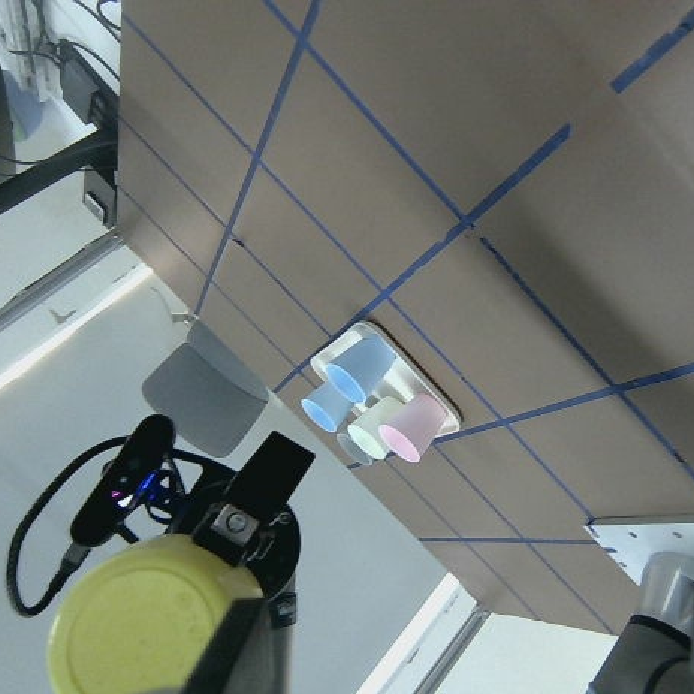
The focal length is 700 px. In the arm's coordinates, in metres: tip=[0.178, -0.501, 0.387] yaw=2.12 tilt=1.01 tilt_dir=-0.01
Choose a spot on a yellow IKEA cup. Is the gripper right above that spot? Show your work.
Yellow IKEA cup: pixel (132, 628)
Going straight down, the gripper lands: right of the image
Gap right in the image ≈ -0.148 m
Gap up in the image ≈ -0.172 m
Image right, in the arm's axes = (cos(yaw), sin(yaw)) = (cos(2.12), sin(2.12)) = (-0.522, 0.853)
Image up, in the arm's axes = (-sin(yaw), cos(yaw)) = (-0.853, -0.522)
Move = gap right · image right + gap up · image up = -0.148 · (-0.522, 0.853) + (-0.172) · (-0.853, -0.522) = (0.224, -0.036) m
Goal = tip + move = (0.178, -0.501) + (0.224, -0.036) = (0.402, -0.537) m
Distance to move = √(0.224² + (-0.036)²) = 0.227 m
Lined up (within 0.02 m)? 0.227 ≥ 0.02, so no
